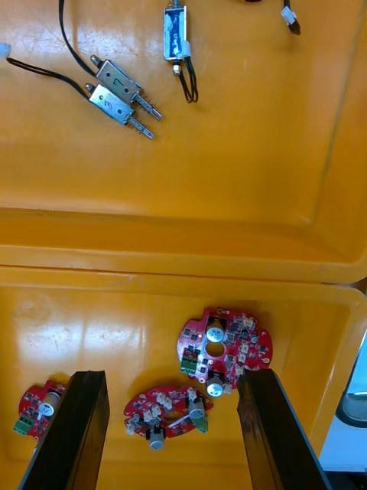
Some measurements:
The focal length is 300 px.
Would cropping away the left half of this picture keep the green plastic block at pixel 24,424 in view?

No

Tapping the green plastic block at pixel 24,424 on its right edge sends it which way, toward the centre or away from the centre of the image?

Away from the centre

